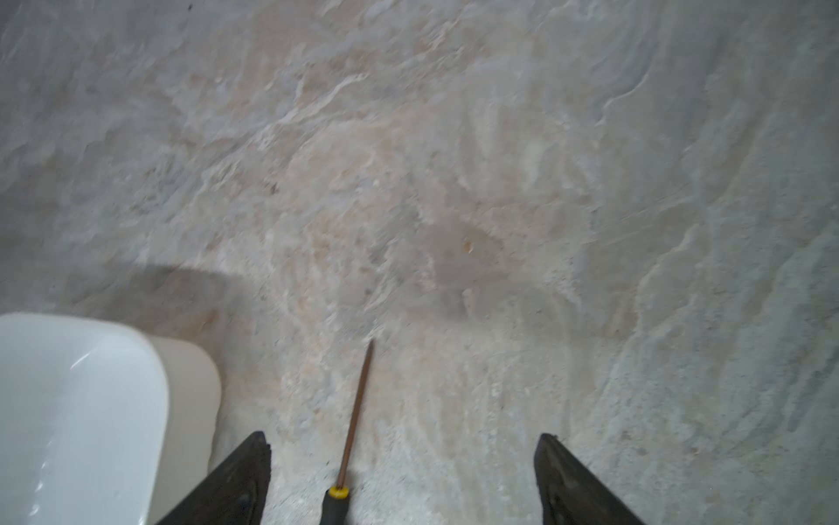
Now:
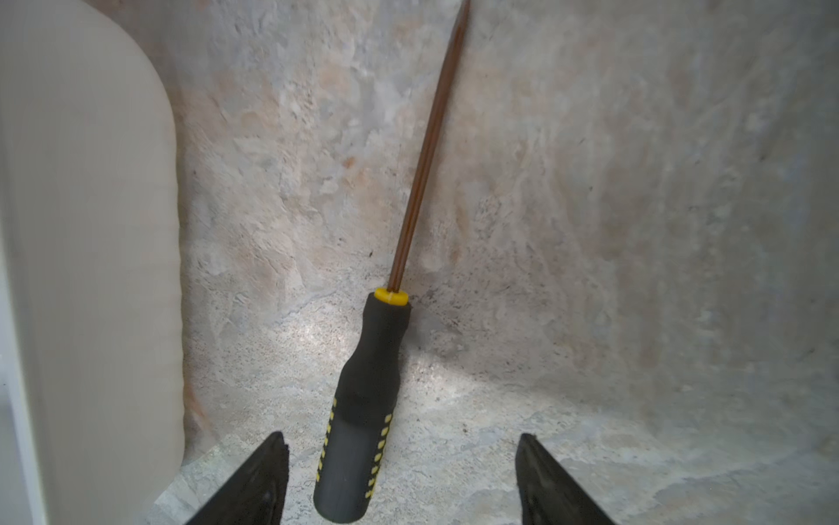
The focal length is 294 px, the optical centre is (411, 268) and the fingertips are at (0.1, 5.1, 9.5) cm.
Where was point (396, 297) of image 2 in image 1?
[341, 493]
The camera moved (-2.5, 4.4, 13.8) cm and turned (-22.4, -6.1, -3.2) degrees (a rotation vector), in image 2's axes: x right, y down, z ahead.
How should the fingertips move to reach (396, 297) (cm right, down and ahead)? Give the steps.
In image 1: (341, 493)
Lens distortion: small, but non-square pixels can throw off triangulation
Depth by eye ~ 11.3 cm
Right of the camera = (x - centre x) * depth / focal length = (396 - 411) * 11.3 / 294 = -0.6 cm
Down from the camera = (y - centre y) * depth / focal length = (297 - 268) * 11.3 / 294 = 1.1 cm
Offset = (right, down, depth) - fingertips = (-0.6, 1.1, 11.3) - (0.1, 5.1, 9.5) = (-0.7, -4.0, 1.8) cm
Between the fingers? no
